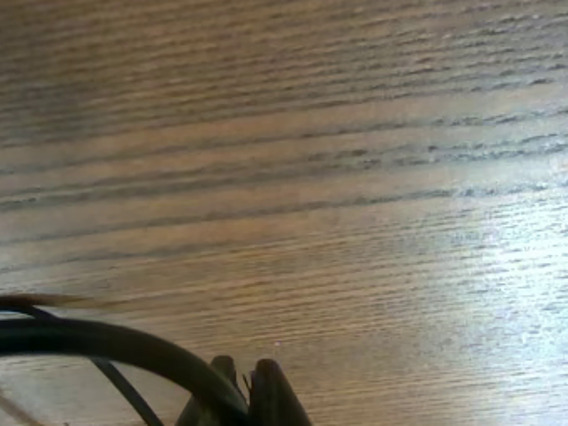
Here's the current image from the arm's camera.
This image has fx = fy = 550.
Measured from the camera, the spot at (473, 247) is 15.4 cm away.
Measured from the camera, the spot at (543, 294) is 16.3 cm away.
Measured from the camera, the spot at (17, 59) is 12.2 cm away.
